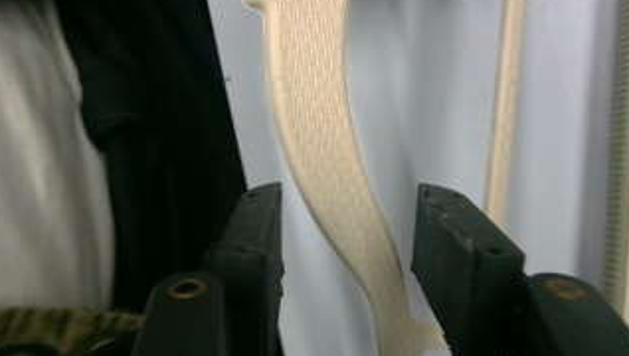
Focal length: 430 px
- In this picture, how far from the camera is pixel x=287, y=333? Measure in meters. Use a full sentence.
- The range from the camera to pixel x=287, y=333 is 0.150 meters.
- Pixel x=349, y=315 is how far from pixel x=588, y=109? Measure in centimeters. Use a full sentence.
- Going straight from pixel x=588, y=109 to pixel x=349, y=315 covers 10.7 centimeters.
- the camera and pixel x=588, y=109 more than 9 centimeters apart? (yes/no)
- yes
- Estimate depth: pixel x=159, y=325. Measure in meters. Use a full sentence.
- The distance between the lens and pixel x=159, y=325 is 0.059 meters.
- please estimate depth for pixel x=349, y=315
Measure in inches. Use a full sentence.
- Seen from the camera, pixel x=349, y=315 lies at a depth of 5.8 inches.
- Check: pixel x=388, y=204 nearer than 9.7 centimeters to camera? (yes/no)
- no
